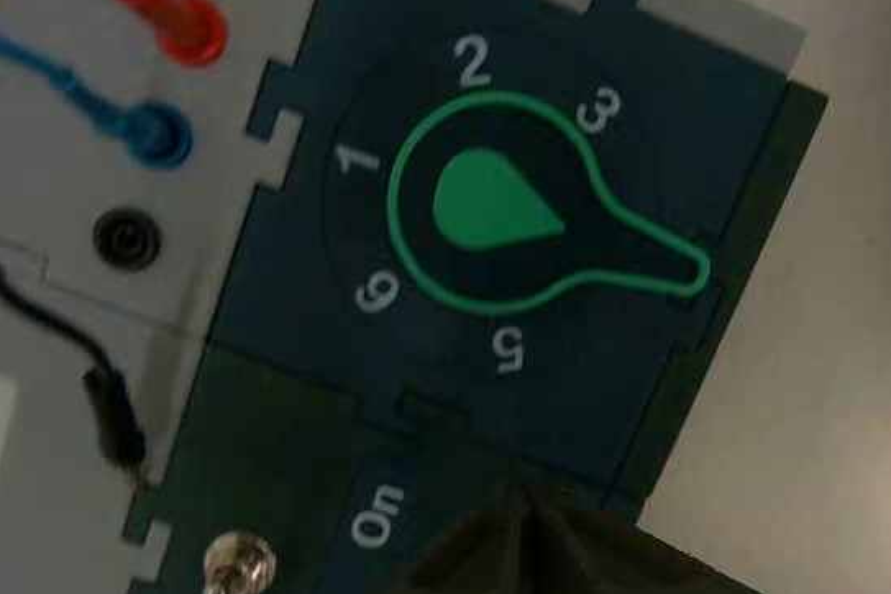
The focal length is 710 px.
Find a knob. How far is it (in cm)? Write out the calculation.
Pixel: (493, 204)
Endpoints: (458, 309), (598, 169)
Apparent span = sqrt((598 - 458)**2 + (309 - 169)**2) = 198 px
True span ~ 3.8 cm
Distance from the camera = focal length * true span / apparent span = 710 * 3.8 / 198 = 13.6 cm
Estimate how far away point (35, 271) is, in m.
0.15
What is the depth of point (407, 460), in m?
0.17
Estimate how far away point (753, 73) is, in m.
0.15
